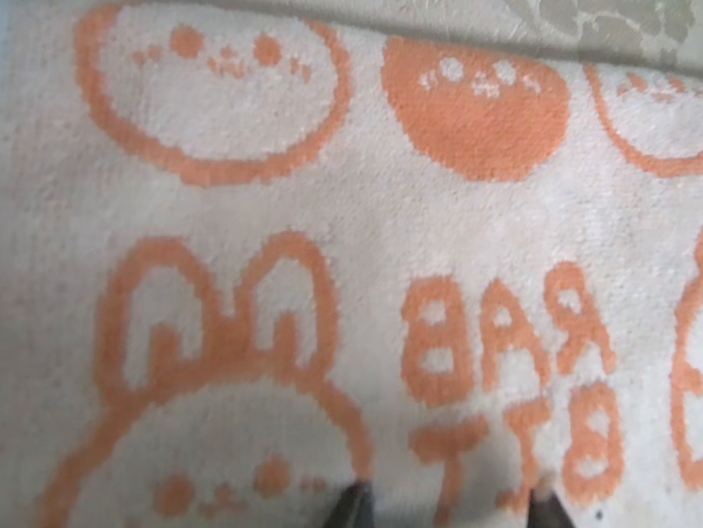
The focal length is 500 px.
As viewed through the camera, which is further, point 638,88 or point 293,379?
point 638,88

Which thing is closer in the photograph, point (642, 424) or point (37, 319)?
point (37, 319)

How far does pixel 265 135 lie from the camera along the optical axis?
0.332ft

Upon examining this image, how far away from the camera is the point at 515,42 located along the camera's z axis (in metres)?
0.139

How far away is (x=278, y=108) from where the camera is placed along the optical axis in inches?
4.02

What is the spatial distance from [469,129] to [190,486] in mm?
83

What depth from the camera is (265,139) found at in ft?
0.332

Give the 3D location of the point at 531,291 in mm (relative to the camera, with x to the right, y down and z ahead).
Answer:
(41, 6, 111)

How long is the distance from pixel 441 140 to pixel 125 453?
78mm

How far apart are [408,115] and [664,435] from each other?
9.3 cm

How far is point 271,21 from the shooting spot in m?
0.106

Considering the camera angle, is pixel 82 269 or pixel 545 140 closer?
pixel 82 269

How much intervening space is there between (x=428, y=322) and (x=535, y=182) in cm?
4.1

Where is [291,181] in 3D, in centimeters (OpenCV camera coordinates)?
(-1.1, -1.6, 10.2)

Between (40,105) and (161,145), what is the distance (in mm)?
19

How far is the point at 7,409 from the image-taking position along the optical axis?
0.303 feet

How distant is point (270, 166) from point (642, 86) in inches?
4.06

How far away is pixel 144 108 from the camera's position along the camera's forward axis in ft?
0.316

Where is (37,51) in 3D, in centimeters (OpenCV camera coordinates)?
(-5.2, -3.5, 9.3)

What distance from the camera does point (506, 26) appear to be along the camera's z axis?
0.139m

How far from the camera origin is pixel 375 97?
10.7cm
